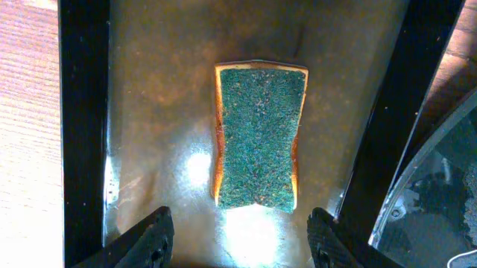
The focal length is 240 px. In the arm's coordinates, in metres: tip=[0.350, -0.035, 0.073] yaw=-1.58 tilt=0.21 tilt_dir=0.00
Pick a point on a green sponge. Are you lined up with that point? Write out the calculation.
Green sponge: pixel (261, 138)
Where the gripper would land: (239, 167)
Offset right in the image ≈ 0.013 m
Offset up in the image ≈ 0.019 m
Image right, in the arm's axes = (cos(yaw), sin(yaw)) = (cos(-1.58), sin(-1.58)) = (-0.009, -1.000)
Image up, in the arm's axes = (-sin(yaw), cos(yaw)) = (1.000, -0.009)
Move = offset right · image right + offset up · image up = 0.013 · (-0.009, -1.000) + 0.019 · (1.000, -0.009) = (0.019, -0.013) m
Goal = tip + move = (0.350, -0.035) + (0.019, -0.013) = (0.369, -0.048) m
Length of the move = √(0.019² + (-0.013)²) = 0.023 m
Lined up (within 0.02 m)? 0.023 ≥ 0.02, so no
